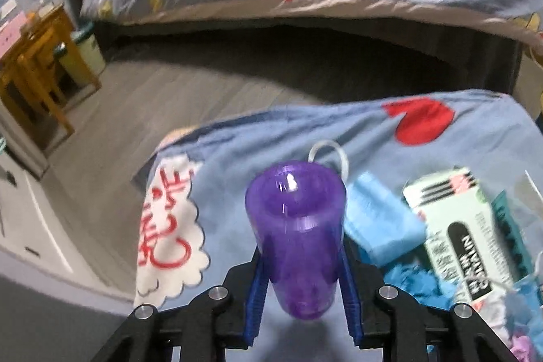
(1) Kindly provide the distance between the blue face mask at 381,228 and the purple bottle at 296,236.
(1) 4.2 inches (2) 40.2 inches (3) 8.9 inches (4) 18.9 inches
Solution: (1)
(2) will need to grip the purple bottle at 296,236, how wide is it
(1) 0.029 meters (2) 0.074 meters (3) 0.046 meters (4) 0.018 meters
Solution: (1)
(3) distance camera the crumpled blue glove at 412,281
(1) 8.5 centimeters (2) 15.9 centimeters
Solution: (2)
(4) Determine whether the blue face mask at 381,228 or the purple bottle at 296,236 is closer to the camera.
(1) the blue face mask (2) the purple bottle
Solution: (2)
